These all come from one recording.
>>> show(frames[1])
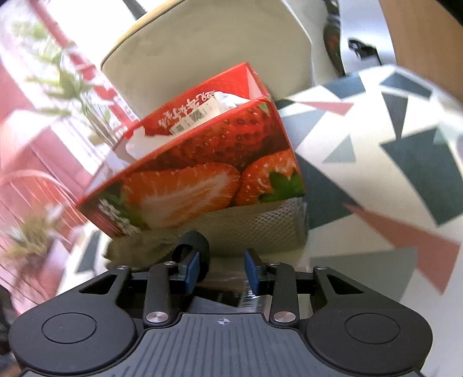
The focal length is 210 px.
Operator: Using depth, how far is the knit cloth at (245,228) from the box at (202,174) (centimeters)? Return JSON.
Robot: {"answer_cm": 7.3}
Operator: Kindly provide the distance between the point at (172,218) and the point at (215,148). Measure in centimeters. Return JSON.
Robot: {"answer_cm": 11.9}
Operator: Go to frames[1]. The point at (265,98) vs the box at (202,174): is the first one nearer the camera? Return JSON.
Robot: {"answer": true}
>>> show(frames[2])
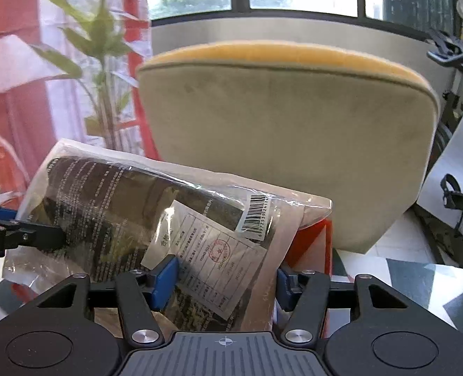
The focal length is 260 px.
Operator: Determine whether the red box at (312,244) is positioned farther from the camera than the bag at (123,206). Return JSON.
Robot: {"answer": true}
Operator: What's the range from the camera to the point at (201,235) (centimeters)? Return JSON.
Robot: {"answer_cm": 13.2}
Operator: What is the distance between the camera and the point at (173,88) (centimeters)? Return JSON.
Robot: {"answer_cm": 30.5}
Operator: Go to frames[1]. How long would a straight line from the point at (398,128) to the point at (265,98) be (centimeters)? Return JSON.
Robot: {"answer_cm": 22.3}
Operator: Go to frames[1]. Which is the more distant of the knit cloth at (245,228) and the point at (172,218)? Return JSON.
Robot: {"answer": "point at (172,218)"}
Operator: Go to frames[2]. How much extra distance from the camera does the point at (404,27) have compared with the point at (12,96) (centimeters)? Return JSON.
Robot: {"answer_cm": 70.8}
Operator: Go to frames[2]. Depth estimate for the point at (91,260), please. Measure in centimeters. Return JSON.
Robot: {"answer_cm": 15.8}
